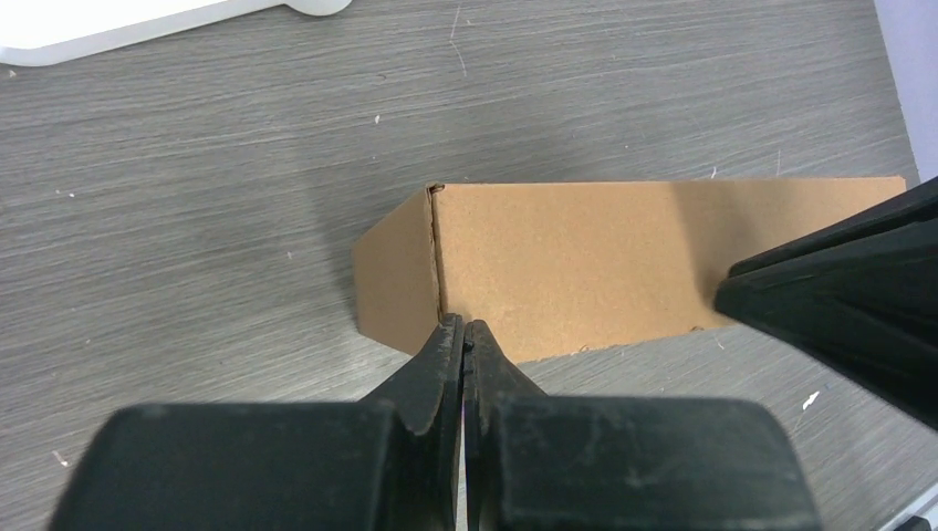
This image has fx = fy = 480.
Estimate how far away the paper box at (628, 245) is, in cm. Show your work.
Real span ≈ 6.0 cm
Endpoints: (628, 182), (630, 343)
Span in the image = √((630 − 628)² + (343 − 182)²) = 161 px
Distance = focal length × real span / span in the image = 480 × 6.0 / 161 = 17.9 cm
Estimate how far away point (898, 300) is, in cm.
13.6
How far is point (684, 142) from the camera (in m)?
0.439
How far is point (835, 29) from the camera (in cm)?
53.6
